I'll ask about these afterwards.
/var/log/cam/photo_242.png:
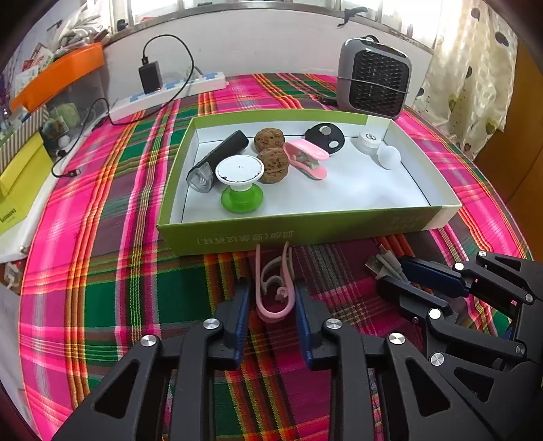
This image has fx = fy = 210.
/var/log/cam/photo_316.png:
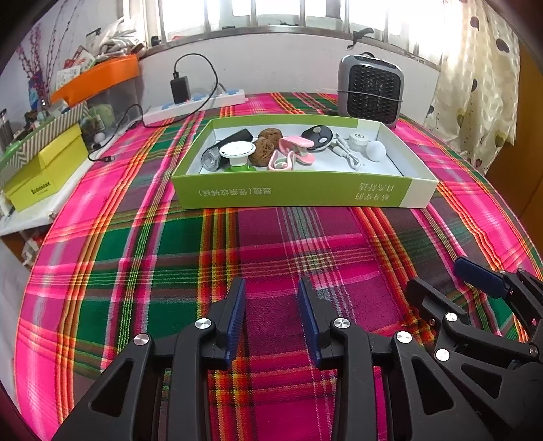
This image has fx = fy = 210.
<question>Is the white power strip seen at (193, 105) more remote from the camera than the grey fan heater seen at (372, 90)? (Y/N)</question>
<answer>Y</answer>
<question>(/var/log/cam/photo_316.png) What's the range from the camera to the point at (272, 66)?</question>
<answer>The point at (272, 66) sits about 474 millimetres away.</answer>
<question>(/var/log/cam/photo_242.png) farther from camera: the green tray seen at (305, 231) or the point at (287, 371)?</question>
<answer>The green tray seen at (305, 231) is further away.</answer>
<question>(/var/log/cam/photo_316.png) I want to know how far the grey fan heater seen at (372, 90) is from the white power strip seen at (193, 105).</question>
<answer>I get 373 millimetres.</answer>
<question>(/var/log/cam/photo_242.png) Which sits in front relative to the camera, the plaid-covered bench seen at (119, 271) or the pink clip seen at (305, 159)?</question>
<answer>That's the plaid-covered bench.</answer>
